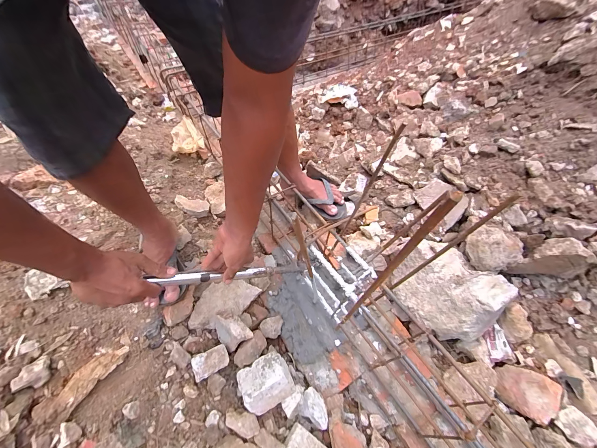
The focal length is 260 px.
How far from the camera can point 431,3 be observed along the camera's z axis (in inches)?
63.85

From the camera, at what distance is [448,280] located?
640mm

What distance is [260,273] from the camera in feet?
1.955

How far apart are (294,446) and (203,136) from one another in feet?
3.206

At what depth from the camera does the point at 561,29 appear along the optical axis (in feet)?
2.439

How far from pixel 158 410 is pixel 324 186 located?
0.691m

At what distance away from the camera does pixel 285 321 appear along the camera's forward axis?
692mm

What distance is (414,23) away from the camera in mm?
1636

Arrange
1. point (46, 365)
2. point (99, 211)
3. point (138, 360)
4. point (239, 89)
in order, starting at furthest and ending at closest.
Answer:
point (99, 211), point (138, 360), point (46, 365), point (239, 89)

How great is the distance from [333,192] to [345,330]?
16.14 inches

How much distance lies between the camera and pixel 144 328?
1.953 ft

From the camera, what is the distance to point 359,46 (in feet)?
5.149

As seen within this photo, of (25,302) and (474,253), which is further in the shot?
(474,253)

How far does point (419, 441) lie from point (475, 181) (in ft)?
2.122

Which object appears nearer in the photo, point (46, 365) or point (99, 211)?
point (46, 365)

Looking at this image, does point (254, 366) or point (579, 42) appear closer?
point (254, 366)

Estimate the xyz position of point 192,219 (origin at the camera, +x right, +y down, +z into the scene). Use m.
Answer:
(-0.325, -0.013, 0.812)

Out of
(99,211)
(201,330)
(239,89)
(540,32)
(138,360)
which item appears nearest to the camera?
(239,89)

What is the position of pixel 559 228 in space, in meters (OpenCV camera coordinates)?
(0.604, 0.010, 0.613)

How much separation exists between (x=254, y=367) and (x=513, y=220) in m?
0.713

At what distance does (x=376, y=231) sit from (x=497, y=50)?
2.323ft

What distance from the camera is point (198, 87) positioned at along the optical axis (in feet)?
1.925

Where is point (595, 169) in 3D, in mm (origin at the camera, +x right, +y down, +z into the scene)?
(701, -129, 625)
